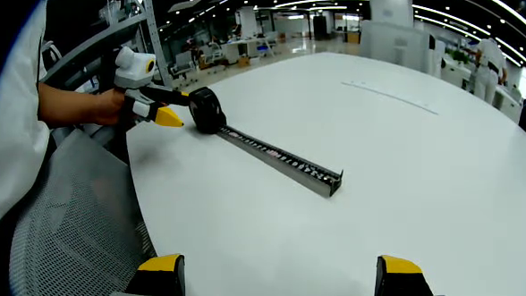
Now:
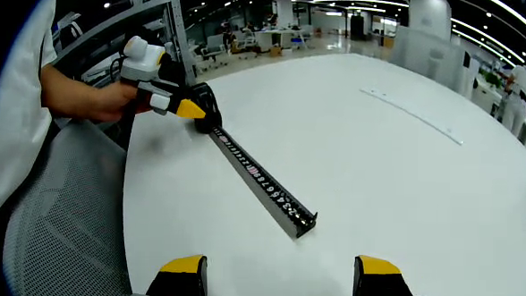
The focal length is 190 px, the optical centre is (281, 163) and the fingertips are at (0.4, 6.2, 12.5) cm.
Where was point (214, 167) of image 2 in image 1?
[231, 160]
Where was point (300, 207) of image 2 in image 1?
[325, 172]
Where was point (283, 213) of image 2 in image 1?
[313, 179]
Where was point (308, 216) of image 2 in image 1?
[334, 176]
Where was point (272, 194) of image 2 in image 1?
[298, 167]
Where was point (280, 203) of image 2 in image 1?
[308, 172]
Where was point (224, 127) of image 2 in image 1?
[230, 125]
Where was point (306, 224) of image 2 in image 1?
[334, 183]
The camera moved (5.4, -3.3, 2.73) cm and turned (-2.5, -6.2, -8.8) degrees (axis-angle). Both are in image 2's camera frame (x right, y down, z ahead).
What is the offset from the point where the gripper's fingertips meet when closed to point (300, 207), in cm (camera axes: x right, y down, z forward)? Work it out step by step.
Match in image 1: (325, 172)
Lens distortion: small
Corrected for the turn = (325, 172) rotated by (2.5, 6.2, 8.8) degrees = (346, 172)
Shift in x = 346 − 300 = 46 px
Pixels from centre = 346 − 281 = 65 px
Depth = (focal length × move right − pixels from centre × move ahead) ÷ shift = (190 × 5.4 − 65 × 2.73) ÷ 46 = (1026 − 177.45) ÷ 46 = 848.55 ÷ 46 = 18.4 cm
Right of the camera ≈ 1.9 cm
Down from the camera ≈ 4.5 cm
From the fingertips = (right, down, depth) − fingertips = (1.9, 4.5, 18.4) − (0.4, 6.2, 12.5) = (1.5, -1.7, 5.9) cm
Between the fingers? no
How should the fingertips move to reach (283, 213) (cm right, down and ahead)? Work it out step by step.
Match in image 1: (313, 179)
Lens distortion: small
Corrected for the turn = (313, 179) rotated by (2.5, 6.2, 8.8) degrees = (332, 177)
Shift in x = 332 − 283 = 49 px
Pixels from centre = 332 − 281 = 51 px
Depth = (focal length × move right − pixels from centre × move ahead) ÷ shift = (190 × 5.4 − 51 × 2.73) ÷ 49 = (1026 − 139.23) ÷ 49 = 886.77 ÷ 49 = 18.1 cm
Right of the camera = (x − centre x) × depth ÷ focal length = (283 − 281) × 18.1 ÷ 190 = 0.2 cm
Down from the camera = (y − centre y) × depth ÷ focal length = (213 − 163) × 18.1 ÷ 190 = 4.8 cm
From the fingertips = (right, down, depth) − fingertips = (0.2, 4.8, 18.1) − (0.4, 6.2, 12.5) = (-0.2, -1.4, 5.6) cm
Between the fingers? no
